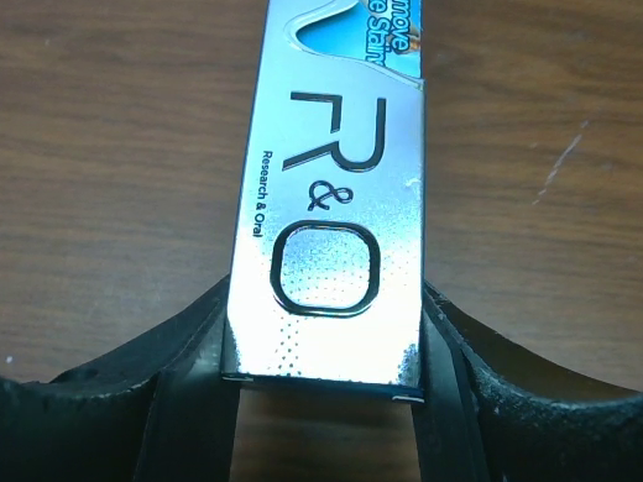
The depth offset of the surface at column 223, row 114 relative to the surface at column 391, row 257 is 84mm.
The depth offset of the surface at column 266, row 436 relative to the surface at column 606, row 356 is -66mm.
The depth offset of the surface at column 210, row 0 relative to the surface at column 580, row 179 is 31mm.
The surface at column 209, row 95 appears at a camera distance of 202mm.
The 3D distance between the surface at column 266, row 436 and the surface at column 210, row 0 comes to 195mm.
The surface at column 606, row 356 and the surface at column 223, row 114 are 170mm apart.
